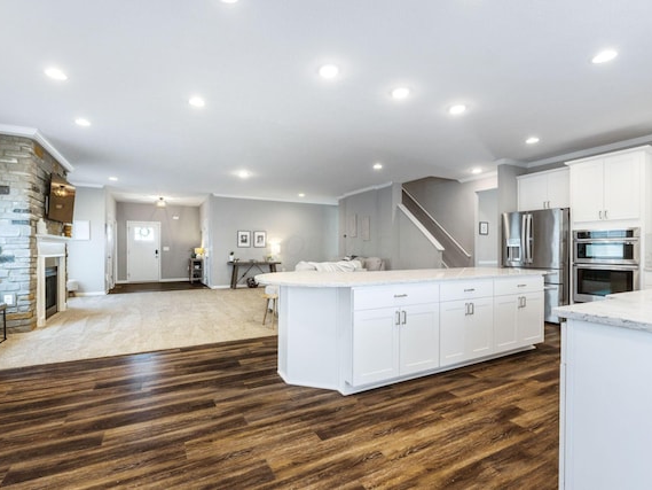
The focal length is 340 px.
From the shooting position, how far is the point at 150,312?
573 cm

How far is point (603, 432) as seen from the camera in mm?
1206

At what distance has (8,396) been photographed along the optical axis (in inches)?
100

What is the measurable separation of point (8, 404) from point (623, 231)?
651cm

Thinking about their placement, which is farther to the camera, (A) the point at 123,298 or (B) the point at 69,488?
(A) the point at 123,298

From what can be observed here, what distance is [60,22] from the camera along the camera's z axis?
7.09 feet

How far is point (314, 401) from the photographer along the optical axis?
8.40 feet

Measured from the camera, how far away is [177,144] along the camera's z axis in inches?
189

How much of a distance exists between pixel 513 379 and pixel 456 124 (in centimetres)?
285

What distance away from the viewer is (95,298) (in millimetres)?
7210

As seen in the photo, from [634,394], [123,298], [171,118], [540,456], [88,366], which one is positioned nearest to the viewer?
[634,394]

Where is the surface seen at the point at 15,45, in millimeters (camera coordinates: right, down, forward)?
(-2277, -1460, 2404)

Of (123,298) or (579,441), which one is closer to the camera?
(579,441)

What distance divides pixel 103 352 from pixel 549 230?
19.7 feet

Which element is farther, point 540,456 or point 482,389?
point 482,389

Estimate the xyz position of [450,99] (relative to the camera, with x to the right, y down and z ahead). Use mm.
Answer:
(1239, -1450, 3388)

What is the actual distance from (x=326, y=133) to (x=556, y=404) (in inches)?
143

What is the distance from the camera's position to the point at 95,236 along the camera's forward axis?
7686 millimetres

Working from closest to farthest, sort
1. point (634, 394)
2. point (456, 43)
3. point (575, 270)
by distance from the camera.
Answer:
point (634, 394) < point (456, 43) < point (575, 270)

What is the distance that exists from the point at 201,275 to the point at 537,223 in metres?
9.48

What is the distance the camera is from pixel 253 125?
4.09 m

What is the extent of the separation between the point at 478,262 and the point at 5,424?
7637 mm

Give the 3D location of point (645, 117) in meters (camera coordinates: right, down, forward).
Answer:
(3.60, -1.43, 3.89)
